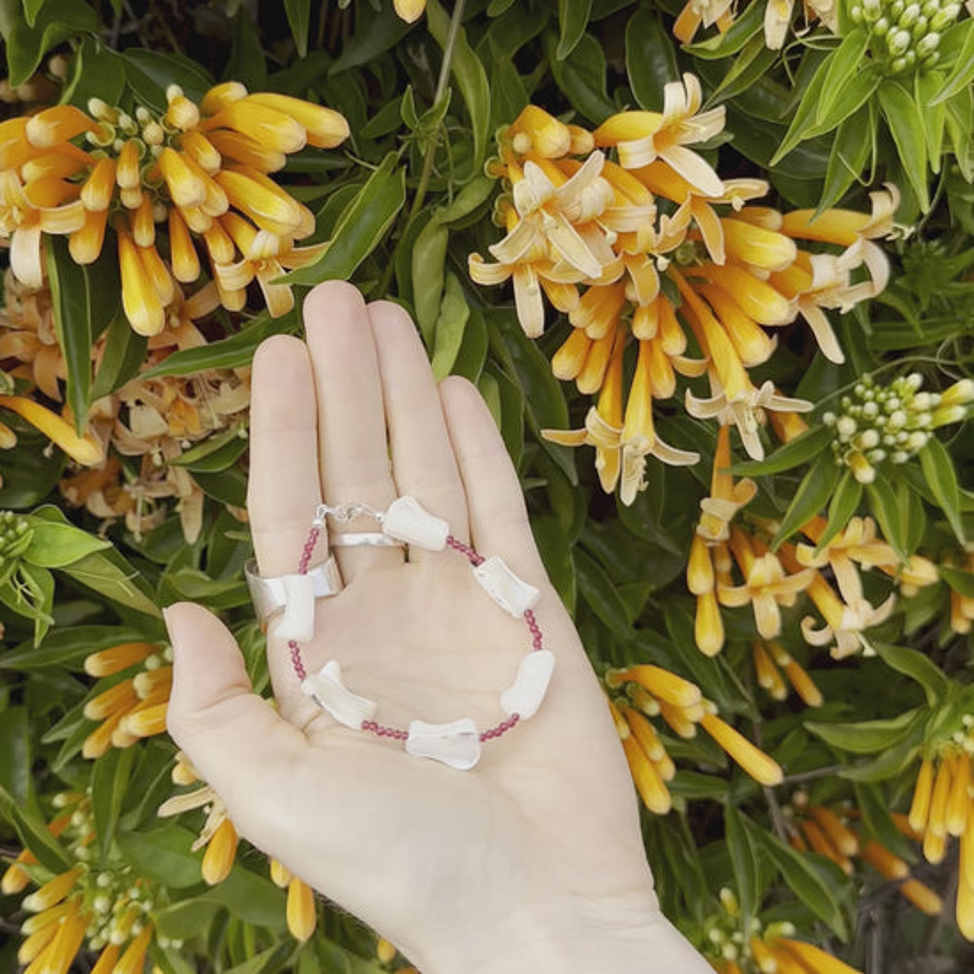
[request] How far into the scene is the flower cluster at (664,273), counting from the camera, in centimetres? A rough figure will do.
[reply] The depth is 44 cm.
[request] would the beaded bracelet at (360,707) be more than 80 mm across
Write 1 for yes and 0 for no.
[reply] 0
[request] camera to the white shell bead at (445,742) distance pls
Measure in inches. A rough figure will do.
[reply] 16 in from the camera.
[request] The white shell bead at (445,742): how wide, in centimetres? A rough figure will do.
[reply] 1 cm
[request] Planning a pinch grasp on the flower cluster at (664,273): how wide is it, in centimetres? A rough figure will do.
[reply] My estimate is 11 cm.
